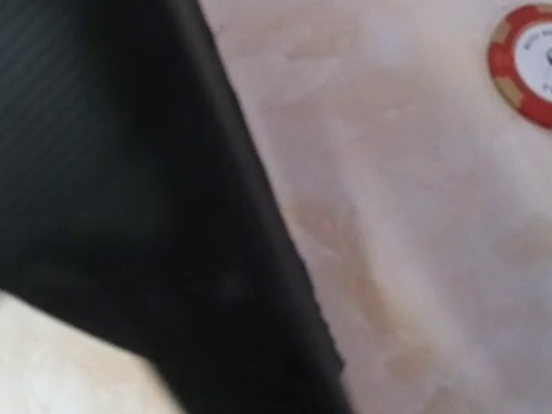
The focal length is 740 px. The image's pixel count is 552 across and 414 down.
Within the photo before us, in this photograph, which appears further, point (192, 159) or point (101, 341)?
point (101, 341)

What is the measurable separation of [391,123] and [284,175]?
3.1 cm

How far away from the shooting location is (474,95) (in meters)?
0.189

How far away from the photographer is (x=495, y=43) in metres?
0.193

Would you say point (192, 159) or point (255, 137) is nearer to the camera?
point (192, 159)

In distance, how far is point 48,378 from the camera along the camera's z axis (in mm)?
160

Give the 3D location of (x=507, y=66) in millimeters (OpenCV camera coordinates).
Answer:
(62, -37, 191)

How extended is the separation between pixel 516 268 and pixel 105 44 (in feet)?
0.513

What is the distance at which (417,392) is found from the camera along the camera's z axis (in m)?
0.162

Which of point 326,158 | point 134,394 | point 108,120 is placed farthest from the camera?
point 326,158

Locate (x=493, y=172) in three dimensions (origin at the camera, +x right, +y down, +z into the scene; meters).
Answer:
(0.054, -0.008, 0.181)

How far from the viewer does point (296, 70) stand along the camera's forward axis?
189 millimetres

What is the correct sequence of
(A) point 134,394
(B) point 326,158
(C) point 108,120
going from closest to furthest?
(C) point 108,120
(A) point 134,394
(B) point 326,158

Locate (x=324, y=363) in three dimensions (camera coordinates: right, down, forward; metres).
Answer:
(0.003, 0.011, 0.050)

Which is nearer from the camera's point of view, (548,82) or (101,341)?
(101,341)

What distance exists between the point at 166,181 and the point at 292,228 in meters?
0.137

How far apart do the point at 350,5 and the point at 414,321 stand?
0.087m

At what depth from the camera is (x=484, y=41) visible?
195 millimetres

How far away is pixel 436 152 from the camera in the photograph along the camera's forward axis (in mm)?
182

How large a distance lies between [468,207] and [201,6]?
0.087m

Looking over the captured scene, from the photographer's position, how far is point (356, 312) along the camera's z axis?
0.168 meters

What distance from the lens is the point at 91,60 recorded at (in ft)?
0.105
